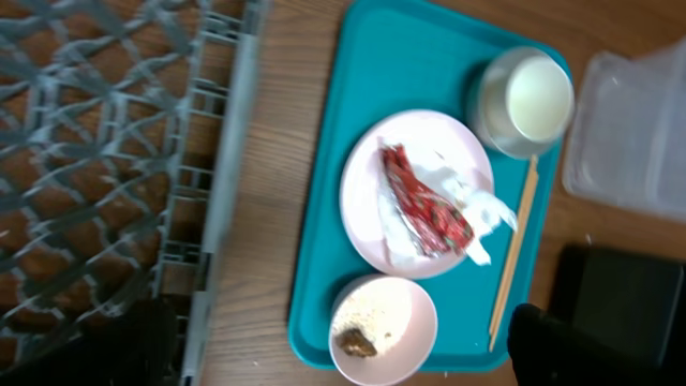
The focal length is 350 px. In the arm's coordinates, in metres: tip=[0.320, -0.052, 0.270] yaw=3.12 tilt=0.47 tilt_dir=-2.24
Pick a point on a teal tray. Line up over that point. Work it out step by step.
Teal tray: pixel (415, 48)
Where the gripper would land: (264, 203)
Gap right in the image ≈ 0.164 m
Gap up in the image ≈ 0.169 m
Image right, in the arm's axes = (cos(yaw), sin(yaw)) = (cos(3.12), sin(3.12)) = (-1.000, 0.022)
Image up, in the arm's axes = (-sin(yaw), cos(yaw)) = (-0.022, -1.000)
Move = gap right * image right + gap up * image up = 0.164 * (-1.000, 0.022) + 0.169 * (-0.022, -1.000) = (-0.168, -0.165) m
Target = tip + move = (0.320, -0.052) + (-0.168, -0.165) = (0.152, -0.217) m
Length of the move = sqrt((-0.168)^2 + (-0.165)^2) = 0.235 m
Lined up before the move (within 0.02 m)? 0.235 >= 0.02, so no
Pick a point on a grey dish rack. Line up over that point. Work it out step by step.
Grey dish rack: pixel (105, 114)
Where the gripper would land: (264, 203)
Gap right in the image ≈ -0.134 m
Gap up in the image ≈ 0.083 m
Image right, in the arm's axes = (cos(yaw), sin(yaw)) = (cos(3.12), sin(3.12)) = (-1.000, 0.022)
Image up, in the arm's axes = (-sin(yaw), cos(yaw)) = (-0.022, -1.000)
Move = gap right * image right + gap up * image up = -0.134 * (-1.000, 0.022) + 0.083 * (-0.022, -1.000) = (0.132, -0.086) m
Target = tip + move = (0.320, -0.052) + (0.132, -0.086) = (0.452, -0.138) m
Length of the move = sqrt(0.132^2 + (-0.086)^2) = 0.158 m
Lined up before the move (within 0.02 m)? 0.158 >= 0.02, so no
